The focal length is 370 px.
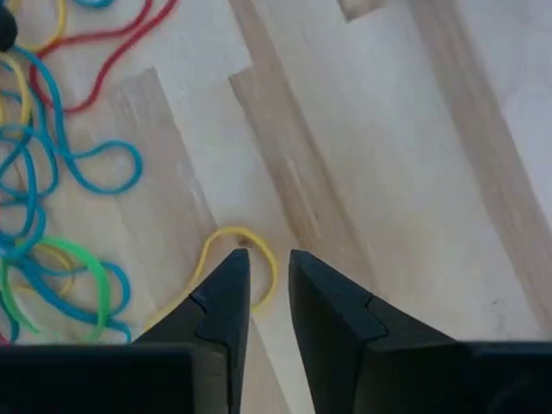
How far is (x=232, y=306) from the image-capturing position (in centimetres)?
7.1

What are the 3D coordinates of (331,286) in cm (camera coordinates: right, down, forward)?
(1.2, 1.7, 8.2)

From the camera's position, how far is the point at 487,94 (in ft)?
0.534

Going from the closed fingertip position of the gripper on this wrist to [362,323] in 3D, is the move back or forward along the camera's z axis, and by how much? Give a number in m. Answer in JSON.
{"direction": "back", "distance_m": 0.043}

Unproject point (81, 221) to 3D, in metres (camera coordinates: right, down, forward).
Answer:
(-0.097, 0.007, 0.179)

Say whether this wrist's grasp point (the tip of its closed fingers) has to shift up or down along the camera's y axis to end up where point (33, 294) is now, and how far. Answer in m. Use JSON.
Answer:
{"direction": "down", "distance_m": 0.028}

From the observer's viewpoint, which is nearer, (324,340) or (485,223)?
(324,340)

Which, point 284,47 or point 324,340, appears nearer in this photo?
point 324,340

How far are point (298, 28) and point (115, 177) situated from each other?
110 millimetres

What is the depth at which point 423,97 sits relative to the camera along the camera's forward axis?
16.4cm

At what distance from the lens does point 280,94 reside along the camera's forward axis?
0.553 feet

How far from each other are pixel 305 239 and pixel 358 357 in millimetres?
108

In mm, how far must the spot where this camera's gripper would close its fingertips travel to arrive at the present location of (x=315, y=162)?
72

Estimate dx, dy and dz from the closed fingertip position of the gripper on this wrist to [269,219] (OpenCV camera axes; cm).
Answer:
(-0.3, -1.2, 6.2)

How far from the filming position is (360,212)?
0.554ft

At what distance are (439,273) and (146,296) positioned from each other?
0.134m

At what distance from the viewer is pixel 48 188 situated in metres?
0.177

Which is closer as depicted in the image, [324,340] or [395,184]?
[324,340]

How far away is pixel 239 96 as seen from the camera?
170mm

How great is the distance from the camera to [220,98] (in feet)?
0.559

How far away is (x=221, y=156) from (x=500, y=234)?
0.124 metres

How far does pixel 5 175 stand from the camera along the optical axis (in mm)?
179

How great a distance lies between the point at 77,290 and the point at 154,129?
0.296 feet

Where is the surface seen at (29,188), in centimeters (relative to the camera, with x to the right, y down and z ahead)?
(-12.3, -0.9, 17.5)

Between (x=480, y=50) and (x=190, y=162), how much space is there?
132mm
